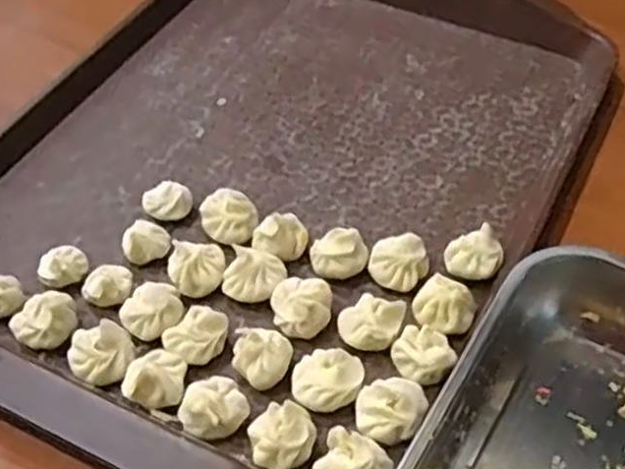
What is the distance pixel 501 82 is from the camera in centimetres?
52.3

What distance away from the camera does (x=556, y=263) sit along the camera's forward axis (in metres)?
0.370

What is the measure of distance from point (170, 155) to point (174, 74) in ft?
0.256

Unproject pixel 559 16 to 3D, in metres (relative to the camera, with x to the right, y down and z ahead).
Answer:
(0.163, -0.142, 0.536)

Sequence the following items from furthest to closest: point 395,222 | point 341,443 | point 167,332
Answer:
point 395,222 → point 167,332 → point 341,443

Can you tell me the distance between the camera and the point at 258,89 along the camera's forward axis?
51.2cm

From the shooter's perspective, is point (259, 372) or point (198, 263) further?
point (198, 263)

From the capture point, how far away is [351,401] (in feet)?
1.136

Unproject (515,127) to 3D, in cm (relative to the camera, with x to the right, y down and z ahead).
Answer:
(12.4, -6.4, 49.0)

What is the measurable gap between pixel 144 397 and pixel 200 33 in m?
0.296

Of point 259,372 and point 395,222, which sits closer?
point 259,372

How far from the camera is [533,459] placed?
0.340 metres

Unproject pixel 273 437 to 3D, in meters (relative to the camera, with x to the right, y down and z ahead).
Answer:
(-0.017, 0.087, 0.327)

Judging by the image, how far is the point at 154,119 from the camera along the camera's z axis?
48.8cm

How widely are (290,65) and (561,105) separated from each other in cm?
17.6

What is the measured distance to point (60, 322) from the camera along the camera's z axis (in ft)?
1.201

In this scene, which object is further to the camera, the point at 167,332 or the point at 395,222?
the point at 395,222

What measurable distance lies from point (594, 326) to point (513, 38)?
0.820ft

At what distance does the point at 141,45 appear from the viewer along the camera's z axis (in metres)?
0.543

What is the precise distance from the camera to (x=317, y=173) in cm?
45.7

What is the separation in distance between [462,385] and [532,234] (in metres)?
0.123

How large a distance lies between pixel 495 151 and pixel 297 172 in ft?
0.393

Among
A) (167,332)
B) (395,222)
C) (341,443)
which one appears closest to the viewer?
(341,443)
